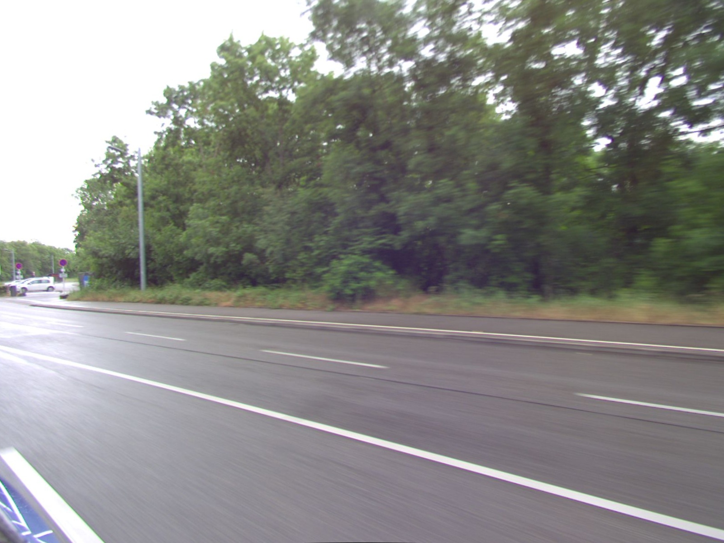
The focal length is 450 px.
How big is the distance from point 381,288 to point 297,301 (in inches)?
143

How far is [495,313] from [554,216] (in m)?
3.29

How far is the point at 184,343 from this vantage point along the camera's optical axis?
10.5m

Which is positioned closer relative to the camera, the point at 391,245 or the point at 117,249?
the point at 391,245

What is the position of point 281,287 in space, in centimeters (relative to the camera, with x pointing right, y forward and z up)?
(-411, 2314, -79)

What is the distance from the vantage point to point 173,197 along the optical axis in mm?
29026

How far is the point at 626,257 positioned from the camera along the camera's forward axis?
16.5m

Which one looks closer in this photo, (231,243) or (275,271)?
(275,271)

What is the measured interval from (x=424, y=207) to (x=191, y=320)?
30.5ft

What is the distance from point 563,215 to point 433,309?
464 centimetres

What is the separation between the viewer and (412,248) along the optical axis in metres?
18.1

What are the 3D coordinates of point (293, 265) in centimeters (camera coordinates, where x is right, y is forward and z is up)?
(-302, 1988, 24)

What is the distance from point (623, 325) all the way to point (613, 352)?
105 inches

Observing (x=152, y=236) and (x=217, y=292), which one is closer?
(x=217, y=292)

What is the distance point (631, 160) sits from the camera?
15513 mm

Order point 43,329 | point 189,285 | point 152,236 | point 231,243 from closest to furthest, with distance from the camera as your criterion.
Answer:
point 43,329
point 231,243
point 189,285
point 152,236

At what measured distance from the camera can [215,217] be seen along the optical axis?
24060 mm

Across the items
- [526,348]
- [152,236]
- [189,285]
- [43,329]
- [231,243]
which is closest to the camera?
[526,348]

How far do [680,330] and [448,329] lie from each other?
16.1 ft

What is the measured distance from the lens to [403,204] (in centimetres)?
1553

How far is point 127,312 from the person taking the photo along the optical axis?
2076 centimetres

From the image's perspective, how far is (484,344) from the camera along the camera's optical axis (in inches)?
381

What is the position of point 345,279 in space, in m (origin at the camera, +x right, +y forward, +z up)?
(-0.60, 16.39, -0.27)
